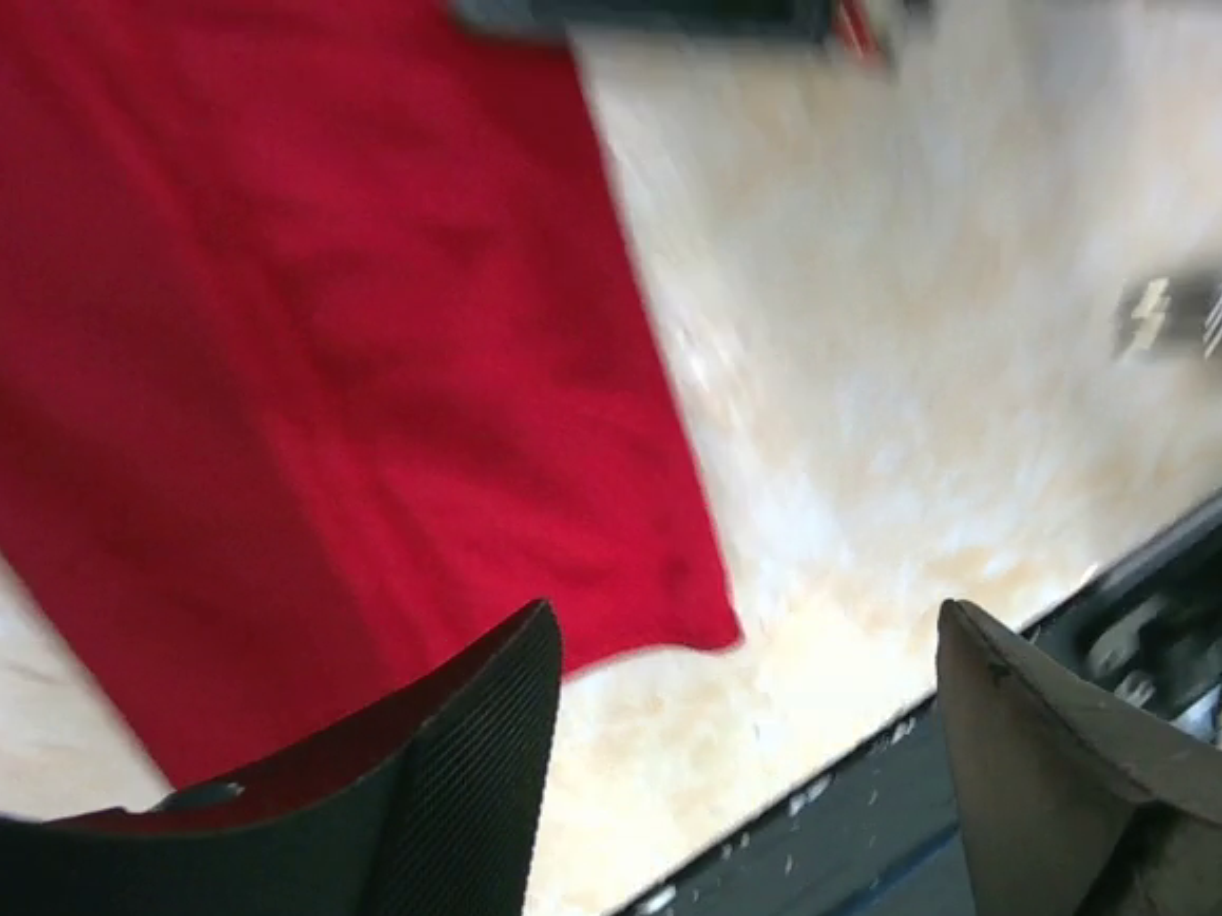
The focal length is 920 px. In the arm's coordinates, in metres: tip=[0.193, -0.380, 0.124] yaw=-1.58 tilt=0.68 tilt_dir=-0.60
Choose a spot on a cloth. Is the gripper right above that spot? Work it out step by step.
Cloth: at (245, 321)
Going straight down, the gripper lands at: (574, 452)
Gap right in the image ≈ -0.074 m
Gap up in the image ≈ 0.039 m
Image right, in the arm's axes = (cos(yaw), sin(yaw)) = (cos(-1.58), sin(-1.58)) = (-0.009, -1.000)
Image up, in the arm's axes = (-sin(yaw), cos(yaw)) = (1.000, -0.009)
Move = gap right * image right + gap up * image up = -0.074 * (-0.009, -1.000) + 0.039 * (1.000, -0.009) = (0.040, 0.074) m
Target = tip + move = (0.193, -0.380) + (0.040, 0.074) = (0.233, -0.306) m
Length of the move = sqrt(0.040^2 + 0.074^2) = 0.084 m
Lined up (within 0.02 m)? 0.084 >= 0.02, so no
